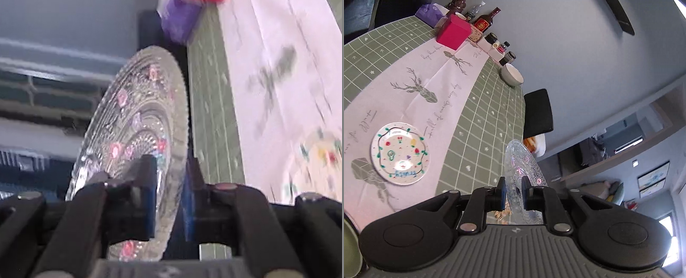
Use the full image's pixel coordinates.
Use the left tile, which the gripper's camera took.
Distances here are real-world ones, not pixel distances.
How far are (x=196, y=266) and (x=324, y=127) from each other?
409 mm

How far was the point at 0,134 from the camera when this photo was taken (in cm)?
215.9

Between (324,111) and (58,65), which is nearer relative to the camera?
(324,111)

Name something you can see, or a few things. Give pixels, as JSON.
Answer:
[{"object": "clear glass plate", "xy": [136, 110]}]

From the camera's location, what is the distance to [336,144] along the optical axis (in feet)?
1.33

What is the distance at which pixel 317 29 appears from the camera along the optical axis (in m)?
0.47

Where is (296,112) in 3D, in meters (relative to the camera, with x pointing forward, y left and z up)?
(0.502, -0.167, 0.032)

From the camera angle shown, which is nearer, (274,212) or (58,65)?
(274,212)

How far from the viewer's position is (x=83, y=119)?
7.391 feet

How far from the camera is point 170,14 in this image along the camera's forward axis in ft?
3.20

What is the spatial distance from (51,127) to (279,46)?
6.280 ft

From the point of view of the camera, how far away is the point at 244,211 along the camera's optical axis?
88 millimetres

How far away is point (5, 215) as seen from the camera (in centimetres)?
8.4

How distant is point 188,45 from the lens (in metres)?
1.04

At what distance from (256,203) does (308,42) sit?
0.45m

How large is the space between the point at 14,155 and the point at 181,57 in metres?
1.56

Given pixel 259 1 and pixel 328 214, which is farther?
pixel 259 1

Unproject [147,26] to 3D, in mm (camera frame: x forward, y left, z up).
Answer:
(1123, 71, 328)
